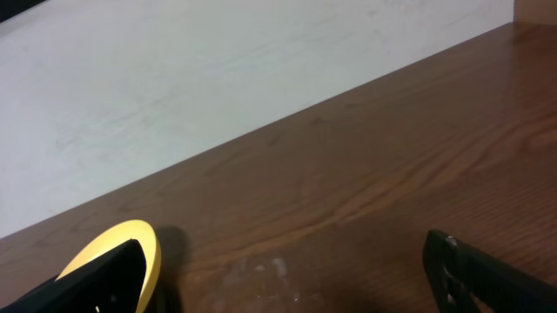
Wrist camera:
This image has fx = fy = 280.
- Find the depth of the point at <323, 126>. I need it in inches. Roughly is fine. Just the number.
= 21
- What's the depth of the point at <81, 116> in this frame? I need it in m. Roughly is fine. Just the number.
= 0.57
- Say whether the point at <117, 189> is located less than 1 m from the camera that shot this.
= Yes
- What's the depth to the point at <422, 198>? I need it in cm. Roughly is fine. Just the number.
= 31
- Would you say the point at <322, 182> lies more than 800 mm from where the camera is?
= No
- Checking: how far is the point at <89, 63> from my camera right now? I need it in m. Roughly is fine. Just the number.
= 0.53
